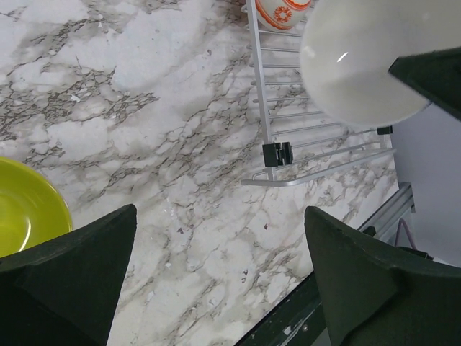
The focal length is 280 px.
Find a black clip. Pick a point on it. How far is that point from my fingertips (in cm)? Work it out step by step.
Where the fingertips would meet: pixel (220, 212), depth ~ 14.9 cm
Black clip: pixel (277, 154), depth ~ 36.0 cm
Ahead = object depth - fingertip depth = 36.0 - 14.9 = 21.1 cm
Right of the fingertips ~ 6.4 cm
Down from the fingertips ~ -4.7 cm
Total distance = sqrt(ahead**2 + right**2 + down**2) = sqrt(21.1**2 + 6.4**2 + (-4.7)**2) = 22.5 cm
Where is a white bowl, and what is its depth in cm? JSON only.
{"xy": [354, 39], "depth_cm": 23.5}
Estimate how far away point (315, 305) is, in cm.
54.5
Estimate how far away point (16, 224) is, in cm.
21.2
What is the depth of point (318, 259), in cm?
12.5
